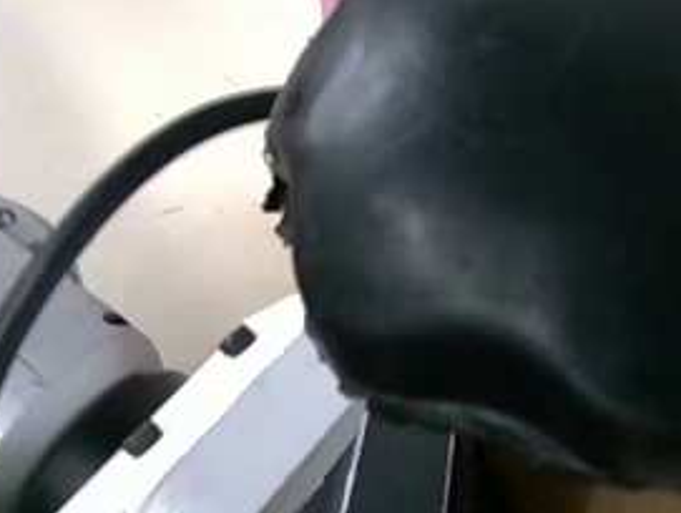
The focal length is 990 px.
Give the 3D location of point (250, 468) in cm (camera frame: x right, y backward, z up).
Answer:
(-1.3, -15.0, -3.2)

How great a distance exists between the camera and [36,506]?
0.607 feet

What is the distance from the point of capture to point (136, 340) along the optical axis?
0.209 meters

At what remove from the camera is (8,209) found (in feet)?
0.753

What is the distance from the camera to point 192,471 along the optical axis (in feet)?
0.496

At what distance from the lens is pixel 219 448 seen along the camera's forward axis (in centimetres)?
15.2

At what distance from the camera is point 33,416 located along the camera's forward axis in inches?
7.35

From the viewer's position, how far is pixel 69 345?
0.195m

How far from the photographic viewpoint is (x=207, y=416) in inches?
6.17

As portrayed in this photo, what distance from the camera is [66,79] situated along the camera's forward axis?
0.436 metres

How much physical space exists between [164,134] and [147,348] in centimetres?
5.8

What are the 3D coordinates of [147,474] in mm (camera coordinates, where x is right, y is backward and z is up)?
(-29, -154, -33)

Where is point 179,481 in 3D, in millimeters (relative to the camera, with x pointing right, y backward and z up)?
(-23, -151, -33)
